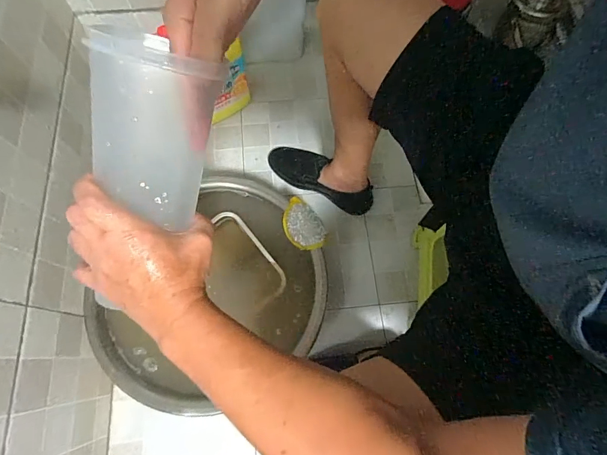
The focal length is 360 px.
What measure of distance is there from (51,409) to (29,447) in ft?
0.190

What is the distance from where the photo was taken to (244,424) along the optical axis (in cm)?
27.3

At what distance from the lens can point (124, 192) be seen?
0.316 metres

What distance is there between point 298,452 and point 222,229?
1.726ft

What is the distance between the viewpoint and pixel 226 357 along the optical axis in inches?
11.10

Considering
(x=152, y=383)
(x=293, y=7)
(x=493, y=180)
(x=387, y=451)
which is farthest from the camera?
(x=293, y=7)

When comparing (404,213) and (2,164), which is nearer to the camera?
(2,164)

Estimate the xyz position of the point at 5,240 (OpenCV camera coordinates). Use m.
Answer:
(-0.424, 0.018, 0.510)

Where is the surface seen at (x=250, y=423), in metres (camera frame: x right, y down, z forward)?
(-0.040, 0.148, 0.269)

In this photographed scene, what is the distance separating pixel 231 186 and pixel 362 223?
1.112 feet

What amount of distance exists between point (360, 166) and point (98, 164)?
0.566 metres

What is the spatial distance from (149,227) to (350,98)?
1.527 feet

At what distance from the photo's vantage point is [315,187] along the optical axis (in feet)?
3.030

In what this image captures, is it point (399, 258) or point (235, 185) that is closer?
point (235, 185)

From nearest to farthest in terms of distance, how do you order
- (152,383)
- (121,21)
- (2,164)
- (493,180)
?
(493,180) < (2,164) < (152,383) < (121,21)

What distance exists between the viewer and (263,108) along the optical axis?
1006mm

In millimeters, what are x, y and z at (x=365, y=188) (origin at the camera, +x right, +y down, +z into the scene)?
(144, -92, 835)

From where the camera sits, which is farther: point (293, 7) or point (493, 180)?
point (293, 7)

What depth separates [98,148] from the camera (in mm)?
295

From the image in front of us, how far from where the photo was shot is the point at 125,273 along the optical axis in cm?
30.8

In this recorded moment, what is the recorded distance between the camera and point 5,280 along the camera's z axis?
51.0 cm

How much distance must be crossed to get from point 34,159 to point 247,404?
566 mm

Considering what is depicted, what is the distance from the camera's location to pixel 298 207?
742 millimetres
